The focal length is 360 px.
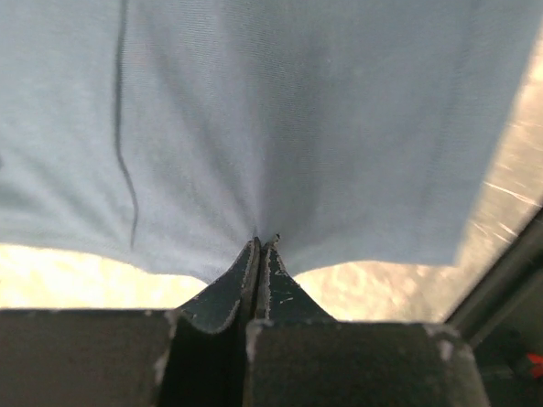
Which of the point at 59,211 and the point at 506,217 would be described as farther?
the point at 59,211

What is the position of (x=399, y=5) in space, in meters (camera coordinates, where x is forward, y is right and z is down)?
(0.131, 0.047, -0.073)

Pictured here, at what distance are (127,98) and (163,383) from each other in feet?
0.51

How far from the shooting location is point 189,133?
0.558ft

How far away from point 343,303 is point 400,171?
87 millimetres

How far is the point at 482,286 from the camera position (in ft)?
0.63

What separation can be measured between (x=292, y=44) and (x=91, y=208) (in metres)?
0.14

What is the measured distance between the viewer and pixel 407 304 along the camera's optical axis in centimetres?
20.4

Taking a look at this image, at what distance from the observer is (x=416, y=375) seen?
0.03 metres

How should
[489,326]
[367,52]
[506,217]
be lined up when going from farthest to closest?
1. [489,326]
2. [506,217]
3. [367,52]

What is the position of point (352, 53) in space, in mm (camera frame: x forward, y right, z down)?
(142, 32, -60)

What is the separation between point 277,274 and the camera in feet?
0.34

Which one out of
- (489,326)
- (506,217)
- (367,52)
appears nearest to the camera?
(367,52)

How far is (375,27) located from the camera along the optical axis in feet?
0.44

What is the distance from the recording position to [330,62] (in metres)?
0.14

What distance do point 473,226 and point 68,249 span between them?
0.22m

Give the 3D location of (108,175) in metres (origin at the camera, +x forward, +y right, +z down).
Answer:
(0.187, -0.085, -0.015)

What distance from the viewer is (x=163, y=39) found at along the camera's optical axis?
0.15 metres

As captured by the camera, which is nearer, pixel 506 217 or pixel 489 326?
pixel 506 217

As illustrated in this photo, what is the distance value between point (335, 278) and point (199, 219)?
0.269 ft

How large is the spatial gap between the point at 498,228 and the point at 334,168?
0.09m

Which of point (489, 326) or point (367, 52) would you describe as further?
point (489, 326)

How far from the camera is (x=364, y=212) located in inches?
7.00
